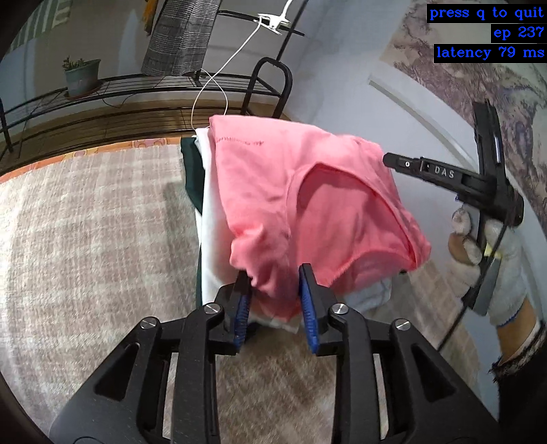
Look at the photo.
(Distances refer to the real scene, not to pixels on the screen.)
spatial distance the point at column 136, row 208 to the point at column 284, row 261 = 0.15 m
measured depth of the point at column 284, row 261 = 0.10 m
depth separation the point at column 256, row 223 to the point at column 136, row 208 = 0.06 m
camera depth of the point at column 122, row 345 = 0.05 m
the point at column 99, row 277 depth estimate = 0.12 m
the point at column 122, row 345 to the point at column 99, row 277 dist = 0.10 m
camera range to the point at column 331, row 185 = 0.17 m
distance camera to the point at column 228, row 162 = 0.13 m
